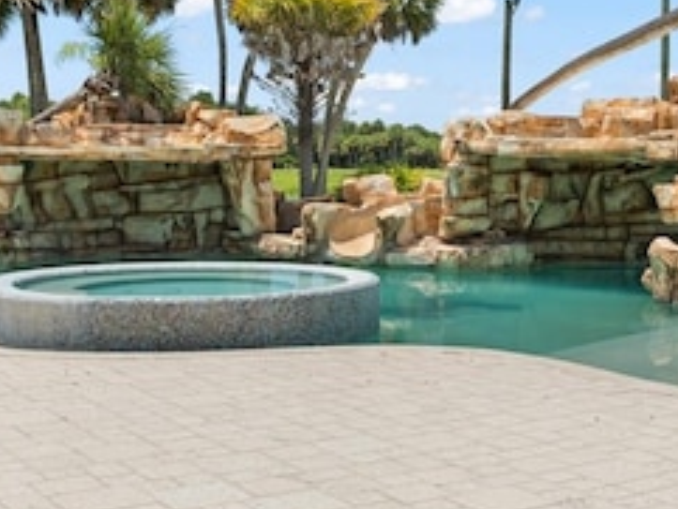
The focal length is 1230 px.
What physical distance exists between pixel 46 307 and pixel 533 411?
4.91 meters

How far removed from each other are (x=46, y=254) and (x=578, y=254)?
31.1 feet

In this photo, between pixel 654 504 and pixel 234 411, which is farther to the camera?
pixel 234 411

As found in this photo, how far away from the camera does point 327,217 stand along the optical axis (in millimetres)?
23087

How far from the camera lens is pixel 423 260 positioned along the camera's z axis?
21644mm

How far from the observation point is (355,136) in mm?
51830

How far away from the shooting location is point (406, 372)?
9285 millimetres

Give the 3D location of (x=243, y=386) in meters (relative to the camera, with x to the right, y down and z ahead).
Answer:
(-0.64, 0.92, 9.00)

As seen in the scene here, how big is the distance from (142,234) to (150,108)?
3.98 m

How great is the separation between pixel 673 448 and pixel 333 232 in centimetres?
1649

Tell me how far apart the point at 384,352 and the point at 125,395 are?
86.8 inches

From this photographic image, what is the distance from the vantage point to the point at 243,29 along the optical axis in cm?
3177

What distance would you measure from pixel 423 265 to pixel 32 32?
47.6ft

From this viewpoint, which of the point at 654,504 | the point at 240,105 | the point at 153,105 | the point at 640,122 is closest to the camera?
the point at 654,504

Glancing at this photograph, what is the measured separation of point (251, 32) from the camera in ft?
102

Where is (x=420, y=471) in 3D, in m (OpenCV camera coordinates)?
(0.43, 1.11, 6.44)

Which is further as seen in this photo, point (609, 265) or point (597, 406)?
point (609, 265)

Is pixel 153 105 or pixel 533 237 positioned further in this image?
pixel 153 105

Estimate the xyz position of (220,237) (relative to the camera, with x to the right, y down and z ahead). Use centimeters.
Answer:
(-223, -35, 2483)

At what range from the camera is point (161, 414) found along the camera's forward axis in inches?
320

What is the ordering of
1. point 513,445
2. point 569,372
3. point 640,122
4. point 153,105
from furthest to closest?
1. point 153,105
2. point 640,122
3. point 569,372
4. point 513,445

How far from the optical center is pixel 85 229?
78.3 feet

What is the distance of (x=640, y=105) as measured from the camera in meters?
20.7
